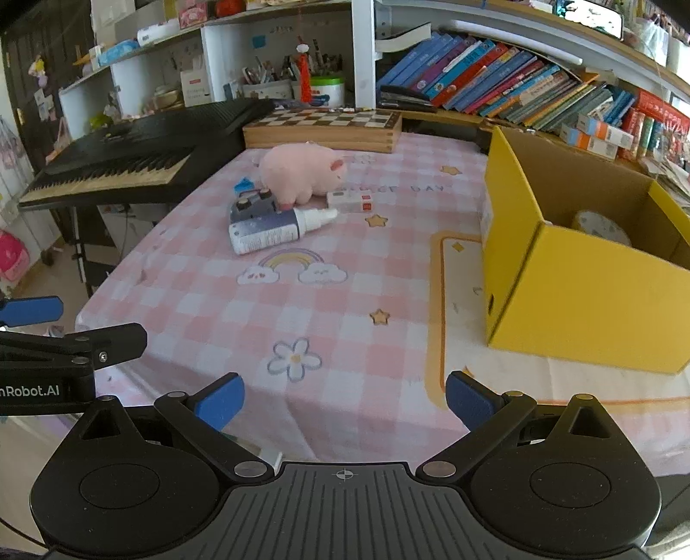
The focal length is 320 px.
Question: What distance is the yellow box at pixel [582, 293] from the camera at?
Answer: approximately 170 millimeters

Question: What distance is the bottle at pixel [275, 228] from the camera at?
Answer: approximately 310 millimeters

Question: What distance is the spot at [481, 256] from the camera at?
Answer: approximately 313 millimeters

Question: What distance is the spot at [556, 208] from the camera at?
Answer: approximately 327 millimeters

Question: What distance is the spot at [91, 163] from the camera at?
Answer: approximately 604 millimeters

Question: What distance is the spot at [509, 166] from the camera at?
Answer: approximately 229 millimeters

